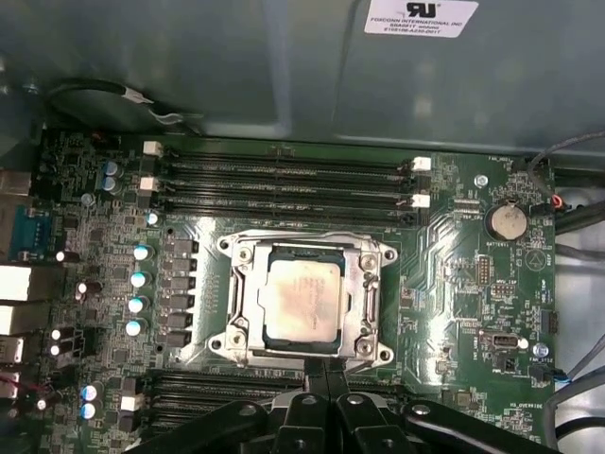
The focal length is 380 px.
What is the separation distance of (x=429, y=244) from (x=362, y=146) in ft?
0.226

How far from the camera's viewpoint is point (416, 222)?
20.7 centimetres

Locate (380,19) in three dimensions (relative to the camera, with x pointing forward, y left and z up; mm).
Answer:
(113, -24, 64)

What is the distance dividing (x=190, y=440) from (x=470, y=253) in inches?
7.06

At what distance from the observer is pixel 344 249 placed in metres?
0.208

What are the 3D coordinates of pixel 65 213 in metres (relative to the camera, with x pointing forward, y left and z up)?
(0.216, 0.136, 0.010)

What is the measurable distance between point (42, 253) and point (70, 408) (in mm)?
88

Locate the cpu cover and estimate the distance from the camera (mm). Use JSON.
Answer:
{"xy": [363, 297], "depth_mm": 205}

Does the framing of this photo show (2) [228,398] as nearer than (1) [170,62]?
No

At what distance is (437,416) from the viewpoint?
104mm

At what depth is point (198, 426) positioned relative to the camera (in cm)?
9.5

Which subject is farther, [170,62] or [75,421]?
[75,421]

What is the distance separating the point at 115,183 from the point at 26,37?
86mm

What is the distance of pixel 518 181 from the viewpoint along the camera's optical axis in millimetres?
218

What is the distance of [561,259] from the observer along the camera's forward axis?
0.229 m

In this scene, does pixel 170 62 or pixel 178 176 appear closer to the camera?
pixel 170 62

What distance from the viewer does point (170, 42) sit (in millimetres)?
136

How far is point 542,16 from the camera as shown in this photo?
0.107 metres
